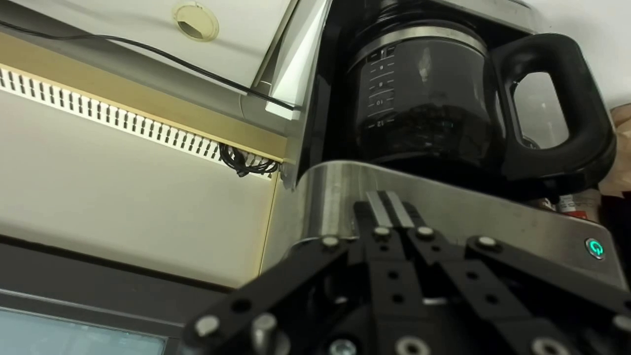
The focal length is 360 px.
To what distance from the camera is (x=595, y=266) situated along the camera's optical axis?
0.195m

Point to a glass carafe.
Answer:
[424,93]

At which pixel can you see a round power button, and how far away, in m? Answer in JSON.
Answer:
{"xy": [595, 248], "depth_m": 0.199}

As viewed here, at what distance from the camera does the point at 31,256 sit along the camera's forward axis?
0.440m

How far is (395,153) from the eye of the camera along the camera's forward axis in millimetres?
257

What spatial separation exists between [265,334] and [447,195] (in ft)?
0.447

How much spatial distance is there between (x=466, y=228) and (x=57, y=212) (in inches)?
20.58

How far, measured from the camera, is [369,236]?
0.129 m

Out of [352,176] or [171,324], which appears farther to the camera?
[171,324]

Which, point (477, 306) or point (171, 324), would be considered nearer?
point (477, 306)

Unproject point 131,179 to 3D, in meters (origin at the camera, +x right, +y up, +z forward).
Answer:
(-0.281, -0.001, 0.550)

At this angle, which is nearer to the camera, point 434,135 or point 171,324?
point 434,135

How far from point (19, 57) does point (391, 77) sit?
538mm

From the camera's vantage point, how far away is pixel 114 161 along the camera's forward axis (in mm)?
554

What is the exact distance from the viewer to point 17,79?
0.516m

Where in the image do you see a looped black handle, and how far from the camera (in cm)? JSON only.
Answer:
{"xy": [586, 123], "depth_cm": 23.1}

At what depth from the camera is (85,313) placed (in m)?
0.442

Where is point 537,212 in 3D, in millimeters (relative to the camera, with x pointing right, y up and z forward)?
(122, -19, 200)

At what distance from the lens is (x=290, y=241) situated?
18.1 centimetres

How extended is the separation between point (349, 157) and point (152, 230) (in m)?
0.373
